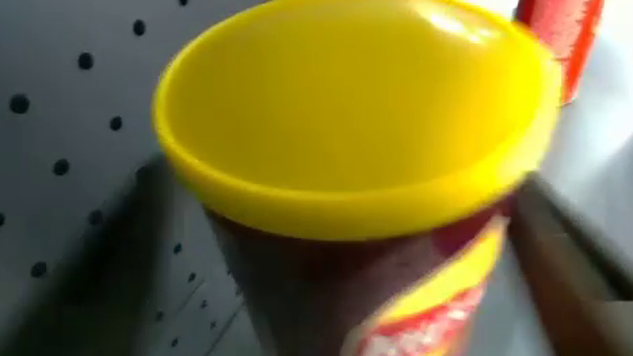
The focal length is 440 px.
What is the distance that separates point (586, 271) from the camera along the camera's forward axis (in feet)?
0.278

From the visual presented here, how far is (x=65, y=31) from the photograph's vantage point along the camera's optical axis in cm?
13.0

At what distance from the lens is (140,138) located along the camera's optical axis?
0.166m

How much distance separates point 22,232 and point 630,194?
36.2cm

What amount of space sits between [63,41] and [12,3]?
0.055 ft

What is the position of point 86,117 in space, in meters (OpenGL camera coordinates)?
(-0.076, 0.020, -0.144)

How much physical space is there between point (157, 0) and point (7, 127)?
6.9cm

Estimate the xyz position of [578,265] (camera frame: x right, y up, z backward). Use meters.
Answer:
(0.050, -0.017, -0.086)

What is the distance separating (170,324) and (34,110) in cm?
12.7

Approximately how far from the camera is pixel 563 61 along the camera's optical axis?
355 millimetres

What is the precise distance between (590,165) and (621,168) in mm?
21

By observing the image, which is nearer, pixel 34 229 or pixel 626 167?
pixel 34 229

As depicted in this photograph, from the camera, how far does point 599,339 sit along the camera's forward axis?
76 millimetres

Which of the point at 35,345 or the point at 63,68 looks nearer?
the point at 35,345

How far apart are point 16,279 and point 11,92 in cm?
5.9

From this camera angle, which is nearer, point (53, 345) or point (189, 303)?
point (53, 345)

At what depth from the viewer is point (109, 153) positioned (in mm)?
155

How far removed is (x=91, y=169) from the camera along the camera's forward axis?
15.0cm

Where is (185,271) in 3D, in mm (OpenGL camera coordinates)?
(-65, -46, -215)

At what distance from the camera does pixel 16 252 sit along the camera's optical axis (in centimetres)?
13.4

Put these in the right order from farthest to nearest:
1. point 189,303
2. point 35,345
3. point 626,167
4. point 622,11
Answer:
point 622,11 > point 626,167 > point 189,303 > point 35,345

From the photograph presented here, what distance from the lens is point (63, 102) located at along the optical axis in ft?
0.444

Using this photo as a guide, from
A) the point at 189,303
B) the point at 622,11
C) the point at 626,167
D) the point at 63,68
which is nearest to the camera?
the point at 63,68
